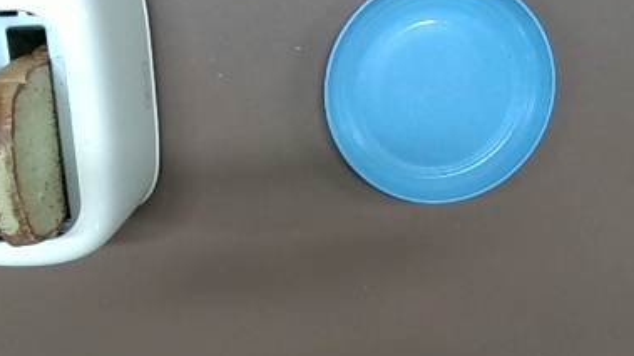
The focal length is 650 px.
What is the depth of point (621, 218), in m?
0.61
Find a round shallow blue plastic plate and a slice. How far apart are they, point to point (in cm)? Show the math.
Round shallow blue plastic plate: at (440, 69), depth ~ 56.6 cm
Slice: at (15, 107), depth ~ 35.5 cm
Gap across the image ~ 28.7 cm
Depth gap = 56.6 - 35.5 = 21.1 cm
Distance = sqrt(gap across the image**2 + depth gap**2) = sqrt(28.7**2 + 21.1**2) = 35.6 cm
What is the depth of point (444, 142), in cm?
57.9
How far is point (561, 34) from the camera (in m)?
0.56
